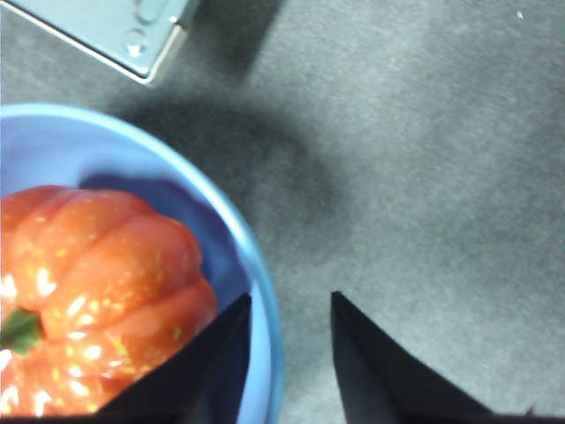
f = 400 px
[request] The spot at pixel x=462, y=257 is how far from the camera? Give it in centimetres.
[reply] 14.8 cm
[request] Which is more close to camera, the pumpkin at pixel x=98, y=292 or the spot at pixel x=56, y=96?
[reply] The pumpkin at pixel x=98, y=292
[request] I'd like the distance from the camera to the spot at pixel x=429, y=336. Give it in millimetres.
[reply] 151 mm
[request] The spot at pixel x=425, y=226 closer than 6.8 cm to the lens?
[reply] No
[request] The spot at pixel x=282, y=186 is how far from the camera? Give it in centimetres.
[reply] 15.4 cm
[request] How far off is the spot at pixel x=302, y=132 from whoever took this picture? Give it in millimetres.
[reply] 152 mm
